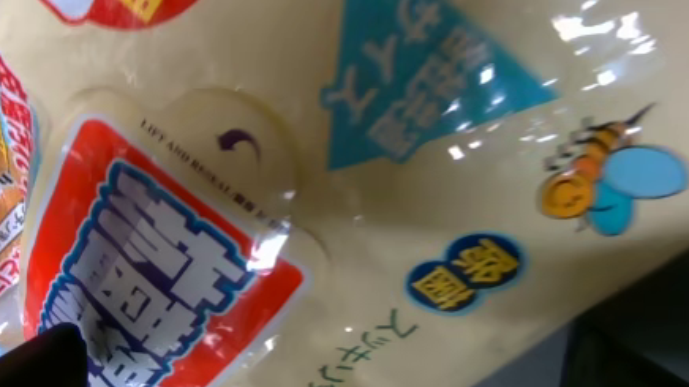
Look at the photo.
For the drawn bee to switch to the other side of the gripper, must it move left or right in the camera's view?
left
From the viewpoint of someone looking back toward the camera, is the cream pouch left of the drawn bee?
no
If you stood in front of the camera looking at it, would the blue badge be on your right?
no
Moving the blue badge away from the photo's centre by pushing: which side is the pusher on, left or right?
left
